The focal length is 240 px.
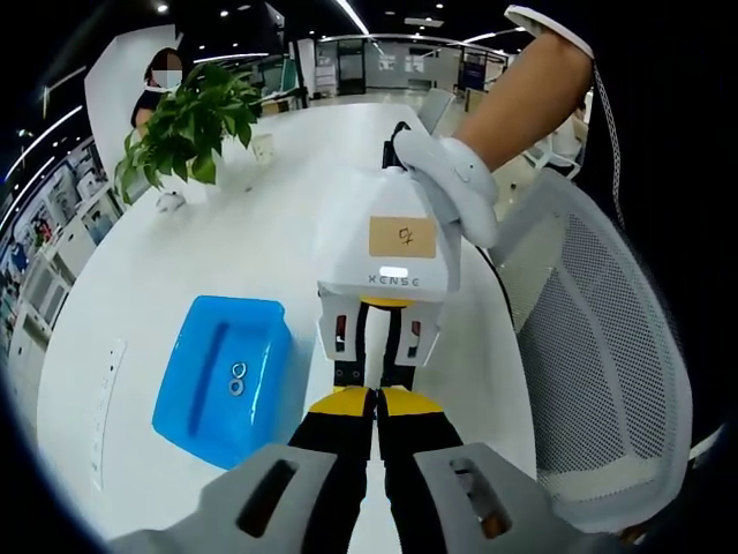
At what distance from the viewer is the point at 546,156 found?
133.3cm

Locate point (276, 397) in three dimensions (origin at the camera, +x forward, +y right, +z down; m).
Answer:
(0.205, -0.095, 0.116)

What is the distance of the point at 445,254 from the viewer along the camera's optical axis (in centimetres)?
9.4

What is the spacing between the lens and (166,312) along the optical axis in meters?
0.273

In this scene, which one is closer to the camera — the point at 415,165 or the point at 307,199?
the point at 415,165

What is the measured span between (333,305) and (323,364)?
10.7 centimetres

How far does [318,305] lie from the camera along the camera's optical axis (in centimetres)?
28.6

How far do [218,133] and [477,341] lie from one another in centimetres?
60.7

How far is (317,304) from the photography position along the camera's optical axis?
287 millimetres

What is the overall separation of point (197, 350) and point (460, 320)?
307 mm

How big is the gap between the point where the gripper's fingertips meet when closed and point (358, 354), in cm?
5.2

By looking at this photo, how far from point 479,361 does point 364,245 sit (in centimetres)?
20.8

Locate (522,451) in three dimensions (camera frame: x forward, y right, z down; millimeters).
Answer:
(162, 148, 172)

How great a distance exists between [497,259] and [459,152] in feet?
0.982

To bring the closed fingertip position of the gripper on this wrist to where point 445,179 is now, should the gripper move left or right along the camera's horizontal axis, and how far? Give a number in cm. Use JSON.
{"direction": "right", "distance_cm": 2.6}

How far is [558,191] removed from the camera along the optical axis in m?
0.234

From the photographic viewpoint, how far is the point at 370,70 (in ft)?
14.074

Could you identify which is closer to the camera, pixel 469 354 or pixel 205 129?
pixel 469 354

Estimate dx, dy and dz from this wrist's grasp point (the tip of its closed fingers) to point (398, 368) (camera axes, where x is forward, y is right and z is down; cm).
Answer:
(4.8, 1.4, 0.5)

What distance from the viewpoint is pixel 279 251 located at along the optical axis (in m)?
0.350

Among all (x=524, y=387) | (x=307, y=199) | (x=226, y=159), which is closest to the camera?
(x=524, y=387)

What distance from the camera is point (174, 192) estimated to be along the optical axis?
455 mm

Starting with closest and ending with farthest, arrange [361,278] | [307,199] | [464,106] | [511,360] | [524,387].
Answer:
[361,278] → [524,387] → [511,360] → [307,199] → [464,106]

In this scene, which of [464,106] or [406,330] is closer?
[406,330]

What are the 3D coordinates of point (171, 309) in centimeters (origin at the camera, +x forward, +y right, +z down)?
(27.5, -30.9, 4.7)

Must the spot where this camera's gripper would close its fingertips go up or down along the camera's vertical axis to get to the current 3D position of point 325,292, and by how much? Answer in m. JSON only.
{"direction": "up", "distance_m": 0.050}

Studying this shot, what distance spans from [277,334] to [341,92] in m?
6.559
